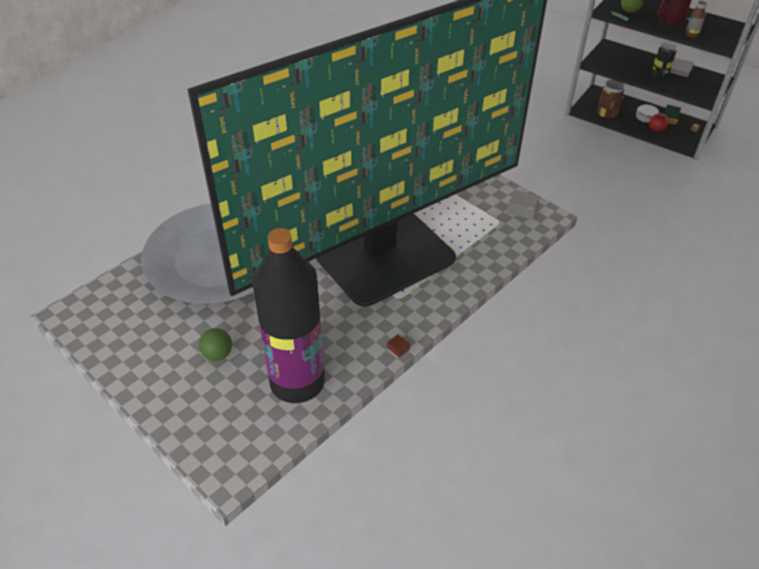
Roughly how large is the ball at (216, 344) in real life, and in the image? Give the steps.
Actual span ~ 5.1 cm
Endpoints: (198, 344), (231, 344)
Span in the image = 231 - 198 = 33 px
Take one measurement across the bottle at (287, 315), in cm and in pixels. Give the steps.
Actual span ~ 8.5 cm
Endpoints: (258, 318), (319, 313)
Span in the image = sqrt((319 - 258)**2 + (318 - 313)**2) = 61 px
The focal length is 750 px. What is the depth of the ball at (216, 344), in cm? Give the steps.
Depth = focal length * actual span / span in the image = 750 * 5.1 / 33 = 115.9 cm
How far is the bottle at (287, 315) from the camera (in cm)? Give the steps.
Depth = focal length * actual span / span in the image = 750 * 8.5 / 61 = 104.5 cm
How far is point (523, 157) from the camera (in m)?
2.888
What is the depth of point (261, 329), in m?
1.054
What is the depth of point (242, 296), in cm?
127.3
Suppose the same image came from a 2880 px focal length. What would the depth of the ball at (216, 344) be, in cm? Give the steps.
Depth = focal length * actual span / span in the image = 2880 * 5.1 / 33 = 445.1 cm
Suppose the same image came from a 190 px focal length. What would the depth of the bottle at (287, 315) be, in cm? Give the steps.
Depth = focal length * actual span / span in the image = 190 * 8.5 / 61 = 26.5 cm
